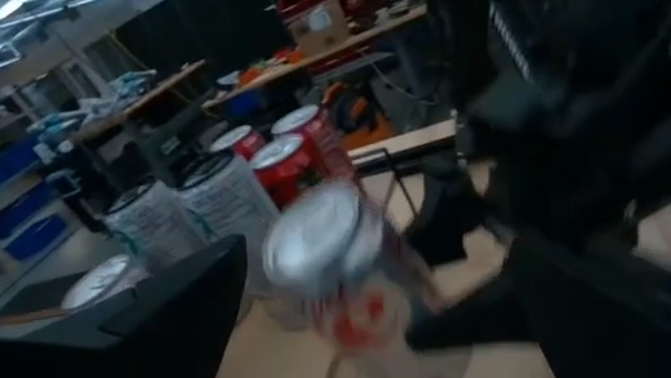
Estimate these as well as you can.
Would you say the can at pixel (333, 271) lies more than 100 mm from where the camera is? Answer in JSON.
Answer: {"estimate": true}
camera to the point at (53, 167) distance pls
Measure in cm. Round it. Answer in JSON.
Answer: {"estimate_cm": 333}
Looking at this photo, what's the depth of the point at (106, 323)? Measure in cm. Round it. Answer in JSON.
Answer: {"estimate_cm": 6}
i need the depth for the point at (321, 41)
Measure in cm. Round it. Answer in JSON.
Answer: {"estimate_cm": 269}
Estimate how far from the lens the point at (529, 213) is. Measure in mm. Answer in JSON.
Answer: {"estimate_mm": 227}
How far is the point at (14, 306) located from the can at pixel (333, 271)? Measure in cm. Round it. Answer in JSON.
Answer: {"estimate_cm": 363}
